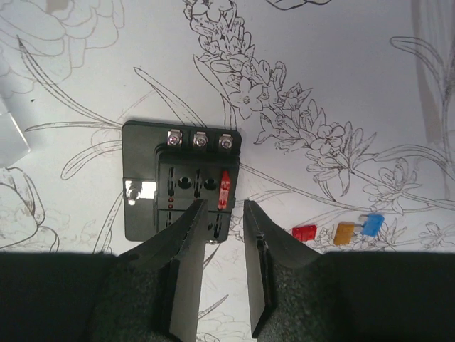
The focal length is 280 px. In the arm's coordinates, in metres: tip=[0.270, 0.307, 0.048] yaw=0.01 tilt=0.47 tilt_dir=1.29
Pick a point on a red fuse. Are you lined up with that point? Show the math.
Red fuse: pixel (225, 187)
Where the gripper would land: (215, 188)
Error right in the image ≈ 0.006 m
Error up in the image ≈ 0.002 m
Image right, in the arm's axes = (cos(yaw), sin(yaw)) = (cos(0.01), sin(0.01)) = (1.000, 0.010)
Image up, in the arm's axes = (-sin(yaw), cos(yaw)) = (-0.010, 1.000)
Move = error right · image right + error up · image up = 0.006 · (1.000, 0.010) + 0.002 · (-0.010, 1.000) = (0.006, 0.002) m
Target = tip + move = (0.270, 0.307) + (0.006, 0.002) = (0.276, 0.309) m
Distance to move = √(0.006² + 0.002²) = 0.006 m
Lined up (within 0.02 m)? 0.006 < 0.02, so yes
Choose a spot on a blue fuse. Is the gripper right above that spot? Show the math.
Blue fuse: pixel (375, 220)
Where the gripper would land: (215, 188)
Error right in the image ≈ 0.127 m
Error up in the image ≈ -0.048 m
Image right, in the arm's axes = (cos(yaw), sin(yaw)) = (cos(0.01), sin(0.01)) = (1.000, 0.010)
Image up, in the arm's axes = (-sin(yaw), cos(yaw)) = (-0.010, 1.000)
Move = error right · image right + error up · image up = 0.127 · (1.000, 0.010) + (-0.048) · (-0.010, 1.000) = (0.127, -0.047) m
Target = tip + move = (0.270, 0.307) + (0.127, -0.047) = (0.397, 0.260) m
Distance to move = √(0.127² + (-0.047)²) = 0.135 m
Lined up (within 0.02 m)? 0.135 ≥ 0.02, so no
